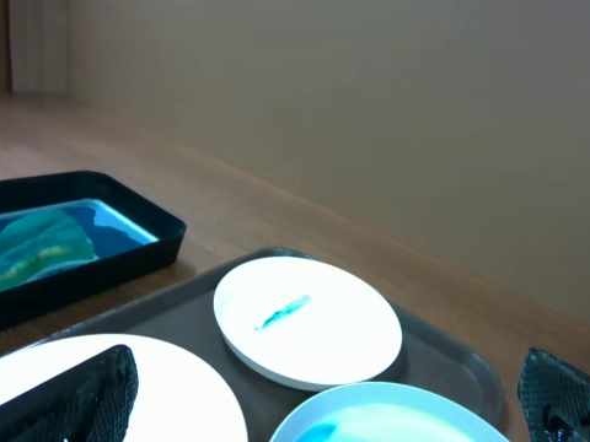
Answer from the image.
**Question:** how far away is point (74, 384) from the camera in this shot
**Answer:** 7.6 centimeters

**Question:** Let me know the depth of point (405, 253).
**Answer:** 60.2 centimeters

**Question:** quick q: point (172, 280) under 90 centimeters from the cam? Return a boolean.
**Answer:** true

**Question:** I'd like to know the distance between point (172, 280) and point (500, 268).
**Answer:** 45.4 centimeters

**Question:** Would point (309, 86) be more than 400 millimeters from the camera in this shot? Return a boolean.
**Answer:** true

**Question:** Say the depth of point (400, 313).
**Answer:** 44.2 centimeters

